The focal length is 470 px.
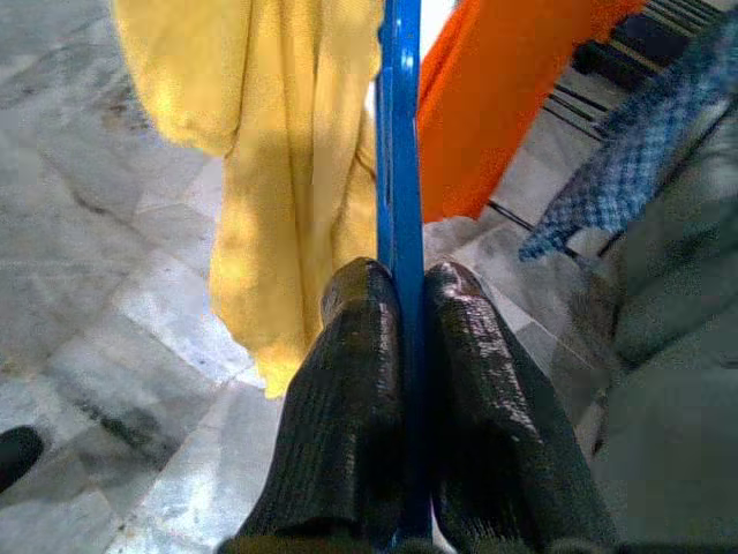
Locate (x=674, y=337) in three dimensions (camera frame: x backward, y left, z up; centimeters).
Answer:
(-87.3, -57.2, -12.4)

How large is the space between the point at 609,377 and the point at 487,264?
1.210ft

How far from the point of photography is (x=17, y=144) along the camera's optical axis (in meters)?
0.93

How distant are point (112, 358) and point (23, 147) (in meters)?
0.51

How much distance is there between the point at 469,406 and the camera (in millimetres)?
60

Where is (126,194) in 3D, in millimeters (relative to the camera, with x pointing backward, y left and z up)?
(-941, 497, 156)

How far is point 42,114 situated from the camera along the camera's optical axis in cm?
99.1

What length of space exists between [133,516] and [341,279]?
74.5 cm

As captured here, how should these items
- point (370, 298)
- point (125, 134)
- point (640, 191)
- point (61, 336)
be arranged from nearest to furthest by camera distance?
point (370, 298), point (640, 191), point (61, 336), point (125, 134)

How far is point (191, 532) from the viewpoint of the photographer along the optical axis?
0.67 meters

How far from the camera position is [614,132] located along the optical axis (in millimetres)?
656

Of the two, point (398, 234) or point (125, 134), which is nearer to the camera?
point (398, 234)

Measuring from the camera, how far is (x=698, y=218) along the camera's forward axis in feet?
3.00

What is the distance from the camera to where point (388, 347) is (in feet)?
0.22

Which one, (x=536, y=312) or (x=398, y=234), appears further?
(x=536, y=312)

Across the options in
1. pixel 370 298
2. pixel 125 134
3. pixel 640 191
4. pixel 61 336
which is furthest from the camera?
pixel 125 134

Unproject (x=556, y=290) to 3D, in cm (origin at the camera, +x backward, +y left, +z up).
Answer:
(-115.1, -46.0, -4.6)

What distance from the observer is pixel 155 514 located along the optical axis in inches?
26.17

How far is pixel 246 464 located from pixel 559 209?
0.61m

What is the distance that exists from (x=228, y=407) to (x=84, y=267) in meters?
0.37

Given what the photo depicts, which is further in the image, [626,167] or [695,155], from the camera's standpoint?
[695,155]

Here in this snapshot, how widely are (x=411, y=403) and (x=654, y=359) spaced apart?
0.96 metres

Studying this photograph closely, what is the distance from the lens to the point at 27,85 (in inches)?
40.26
